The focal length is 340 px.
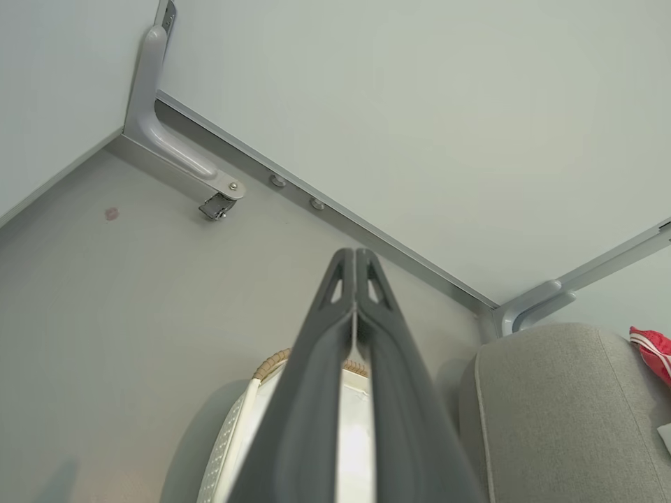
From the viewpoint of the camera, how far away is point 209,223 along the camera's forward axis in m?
0.623

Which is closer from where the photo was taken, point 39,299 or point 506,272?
point 39,299

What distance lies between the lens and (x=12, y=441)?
34.5 centimetres

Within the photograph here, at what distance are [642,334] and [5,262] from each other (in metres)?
0.929

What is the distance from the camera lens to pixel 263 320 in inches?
22.86

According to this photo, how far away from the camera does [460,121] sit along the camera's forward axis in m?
0.575

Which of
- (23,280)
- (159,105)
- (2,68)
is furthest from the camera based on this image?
(159,105)

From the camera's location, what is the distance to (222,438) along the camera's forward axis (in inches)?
14.76

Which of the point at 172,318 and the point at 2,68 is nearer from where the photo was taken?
the point at 2,68

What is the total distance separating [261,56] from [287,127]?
4.99 inches

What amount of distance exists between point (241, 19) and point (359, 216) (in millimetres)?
428

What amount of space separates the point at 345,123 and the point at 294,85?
109 mm

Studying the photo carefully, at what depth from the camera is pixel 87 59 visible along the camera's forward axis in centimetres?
34.9

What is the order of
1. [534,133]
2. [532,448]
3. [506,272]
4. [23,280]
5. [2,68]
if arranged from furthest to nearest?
[506,272] > [534,133] > [532,448] > [23,280] > [2,68]

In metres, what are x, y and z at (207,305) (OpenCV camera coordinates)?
(-0.199, 0.084, 0.540)

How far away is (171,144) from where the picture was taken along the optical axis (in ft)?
1.792

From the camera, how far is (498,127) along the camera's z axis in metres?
0.572

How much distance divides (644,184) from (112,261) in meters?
0.925

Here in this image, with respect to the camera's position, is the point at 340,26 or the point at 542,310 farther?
the point at 542,310

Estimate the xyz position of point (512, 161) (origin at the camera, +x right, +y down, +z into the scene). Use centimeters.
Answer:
(33.0, -16.8, 61.1)

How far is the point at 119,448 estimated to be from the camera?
39.2cm

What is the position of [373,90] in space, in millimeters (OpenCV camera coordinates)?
(66, -272, 559)

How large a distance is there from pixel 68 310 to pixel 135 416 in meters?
0.159
